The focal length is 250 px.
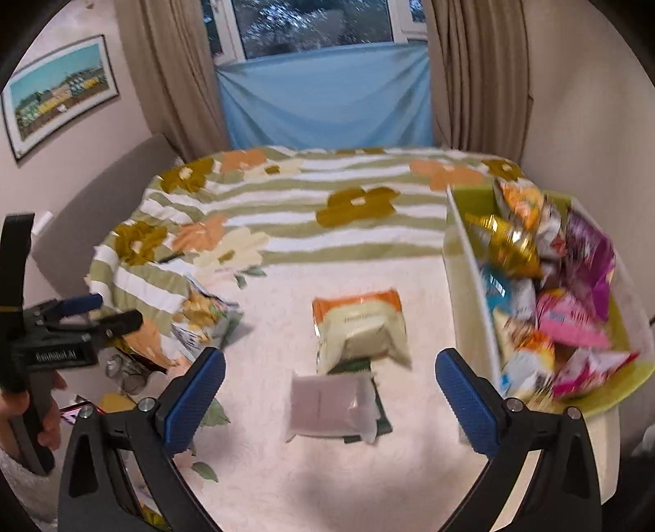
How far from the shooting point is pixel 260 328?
0.34 metres

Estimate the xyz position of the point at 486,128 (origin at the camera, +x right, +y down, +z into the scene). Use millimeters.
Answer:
(878, -827, 1005)

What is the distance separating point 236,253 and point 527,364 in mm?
785

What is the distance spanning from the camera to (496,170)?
2.757 ft

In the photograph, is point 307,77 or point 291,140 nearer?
point 307,77

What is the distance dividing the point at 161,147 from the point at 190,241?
0.86m

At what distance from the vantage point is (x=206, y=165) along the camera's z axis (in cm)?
102.5

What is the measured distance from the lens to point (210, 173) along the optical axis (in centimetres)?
101.0

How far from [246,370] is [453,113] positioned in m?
1.36

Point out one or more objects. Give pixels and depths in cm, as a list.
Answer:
- orange-topped pack [360,329]: 24.2 cm
- pale pack [329,409]: 22.4 cm

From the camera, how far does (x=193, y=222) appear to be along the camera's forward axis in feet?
2.92

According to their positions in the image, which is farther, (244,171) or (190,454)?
(244,171)

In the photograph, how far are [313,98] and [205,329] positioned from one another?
1.33m

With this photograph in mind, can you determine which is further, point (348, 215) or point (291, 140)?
point (291, 140)

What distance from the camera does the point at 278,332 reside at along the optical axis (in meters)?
0.33

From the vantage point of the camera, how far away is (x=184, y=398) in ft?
0.22

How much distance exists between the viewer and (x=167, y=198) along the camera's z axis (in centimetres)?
89.0

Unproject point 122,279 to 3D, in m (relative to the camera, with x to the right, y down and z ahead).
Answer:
(-0.719, 0.008, 0.664)
